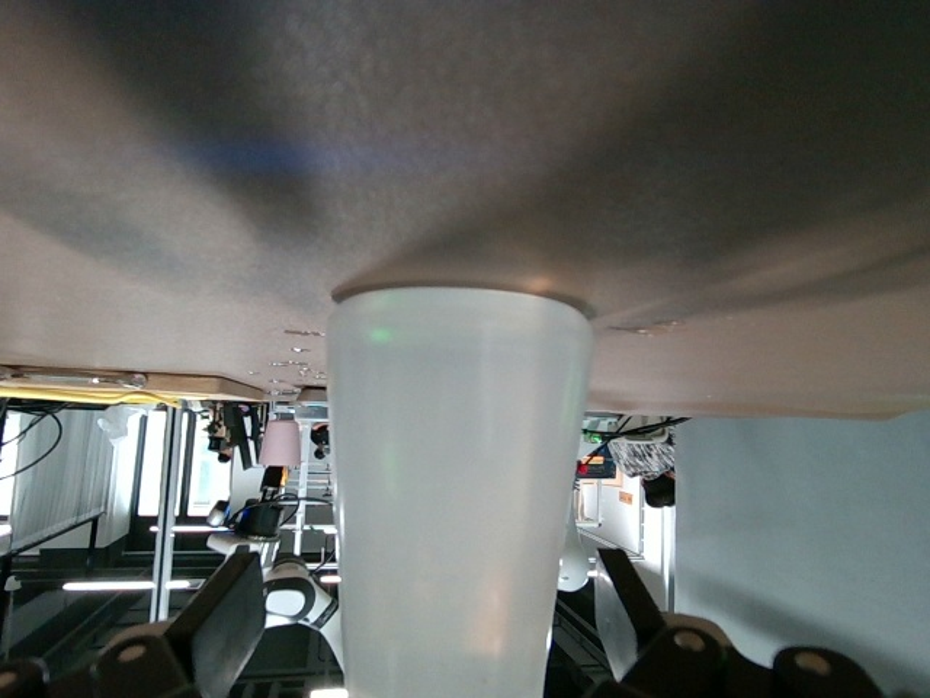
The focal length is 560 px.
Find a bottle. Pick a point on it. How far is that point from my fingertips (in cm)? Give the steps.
Where the fingertips would meet: at (431, 556), depth ≈ 16.4 cm
Bottle: at (458, 496), depth ≈ 12.3 cm
Forward = object depth - fingertip depth = 12.3 - 16.4 = -4.1 cm
Right of the fingertips ≈ 0.9 cm
Down from the fingertips ≈ -2.8 cm
Distance = sqrt(forward^2 + right^2 + down^2) = sqrt((-4.1)^2 + 0.9^2 + (-2.8)^2) = 5.0 cm
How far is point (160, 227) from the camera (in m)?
0.093
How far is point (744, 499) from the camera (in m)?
1.807
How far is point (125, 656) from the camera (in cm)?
10.1
